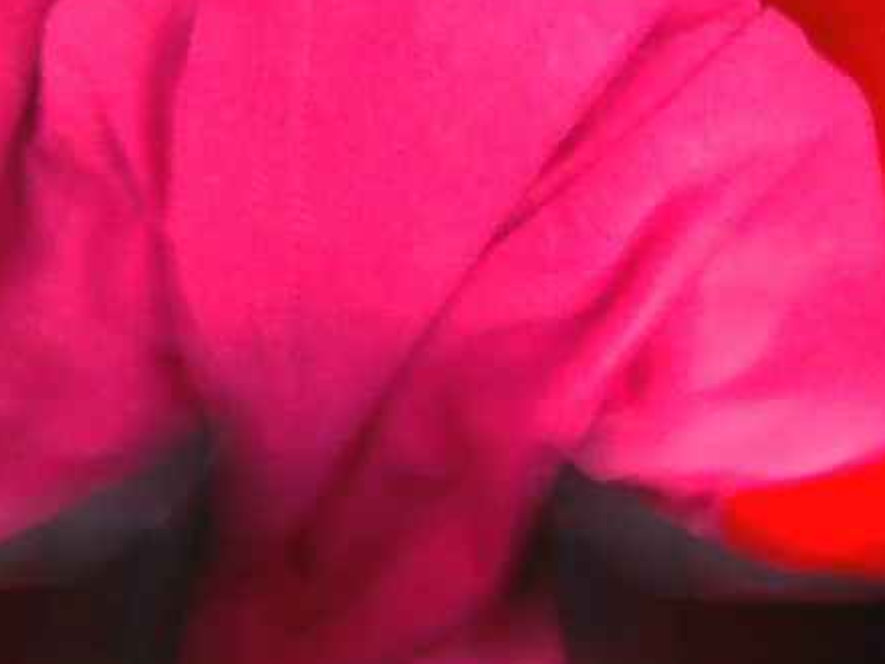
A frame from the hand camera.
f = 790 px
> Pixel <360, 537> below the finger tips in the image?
Yes.
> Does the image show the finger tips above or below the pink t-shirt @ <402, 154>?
The finger tips appear below the pink t-shirt @ <402, 154> in the image.
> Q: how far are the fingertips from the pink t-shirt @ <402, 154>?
The pink t-shirt @ <402, 154> is 6.7 cm away.
